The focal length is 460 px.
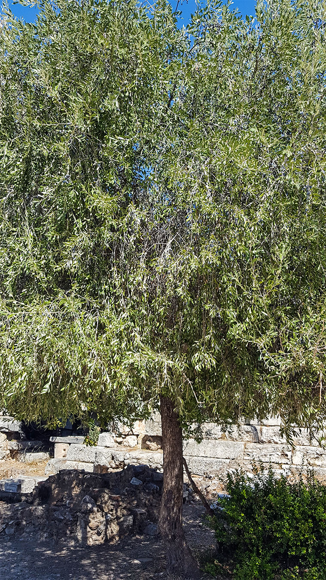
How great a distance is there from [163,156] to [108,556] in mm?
7602

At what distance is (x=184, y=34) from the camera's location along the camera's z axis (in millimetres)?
5395

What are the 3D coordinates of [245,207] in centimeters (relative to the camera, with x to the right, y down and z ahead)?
(84, -85, 468)

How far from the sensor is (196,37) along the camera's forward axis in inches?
215

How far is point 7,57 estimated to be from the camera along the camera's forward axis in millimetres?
5359

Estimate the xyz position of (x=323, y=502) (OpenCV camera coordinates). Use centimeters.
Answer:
(231, 306, 658)

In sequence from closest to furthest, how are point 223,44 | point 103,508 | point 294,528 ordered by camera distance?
point 223,44
point 294,528
point 103,508

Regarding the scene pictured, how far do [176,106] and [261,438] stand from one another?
37.7ft

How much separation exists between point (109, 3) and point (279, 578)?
7.90m

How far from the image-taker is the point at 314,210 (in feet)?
14.8

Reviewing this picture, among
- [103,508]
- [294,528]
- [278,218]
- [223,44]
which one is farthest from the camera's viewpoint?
[103,508]

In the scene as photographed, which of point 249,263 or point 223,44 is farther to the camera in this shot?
point 223,44

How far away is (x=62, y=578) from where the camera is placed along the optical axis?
761 cm

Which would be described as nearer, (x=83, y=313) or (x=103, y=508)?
(x=83, y=313)

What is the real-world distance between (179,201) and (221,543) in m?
5.52

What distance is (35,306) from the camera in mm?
4625

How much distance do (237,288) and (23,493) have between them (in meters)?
10.8

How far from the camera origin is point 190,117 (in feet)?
17.5

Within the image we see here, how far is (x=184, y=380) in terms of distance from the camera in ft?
16.0

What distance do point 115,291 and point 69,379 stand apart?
1.24m

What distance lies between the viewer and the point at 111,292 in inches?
194

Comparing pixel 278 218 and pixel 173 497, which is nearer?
pixel 278 218

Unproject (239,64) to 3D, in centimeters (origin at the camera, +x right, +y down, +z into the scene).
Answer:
(89, -263, 533)
